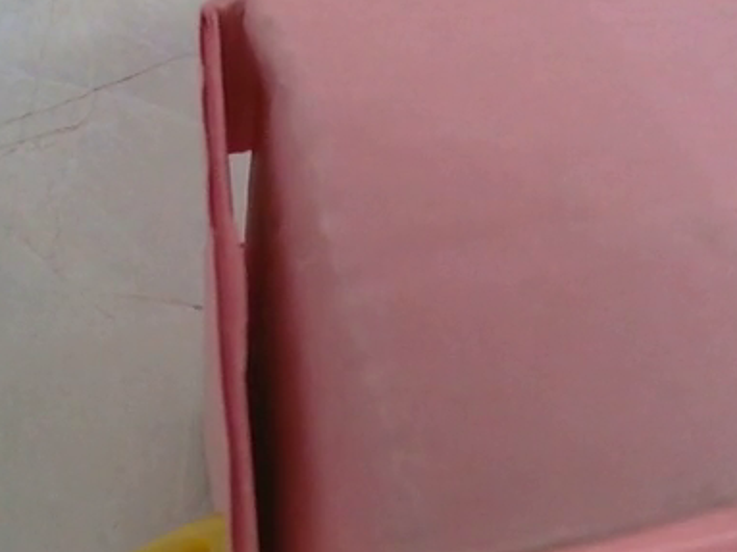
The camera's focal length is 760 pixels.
[INFO] distance from camera to the spot at 174,143: 0.157 m
[INFO] depth at the spot at 177,262: 0.147 m
[INFO] the spot at 77,233 to the spot at 89,66 straight line: 0.041 m
[INFO] nearest to cam (the spot at 114,335|the spot at 89,66): the spot at 114,335
[INFO] distance the spot at 114,335 to the spot at 177,262: 0.019 m
[INFO] the spot at 193,152 to the spot at 6,308 straight line: 0.050 m
[INFO] the spot at 193,152 depth value: 0.157 m
